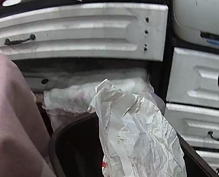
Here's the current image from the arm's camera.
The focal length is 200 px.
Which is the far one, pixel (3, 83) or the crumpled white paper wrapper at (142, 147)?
Pixel (3, 83).
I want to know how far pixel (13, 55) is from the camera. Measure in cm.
About 56.2 centimetres.
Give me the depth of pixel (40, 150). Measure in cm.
About 28.4 centimetres.
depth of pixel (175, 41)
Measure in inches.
About 18.7 inches.
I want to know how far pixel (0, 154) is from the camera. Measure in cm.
About 11.4 centimetres.
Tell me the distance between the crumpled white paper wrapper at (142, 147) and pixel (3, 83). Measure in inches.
About 5.8 inches.
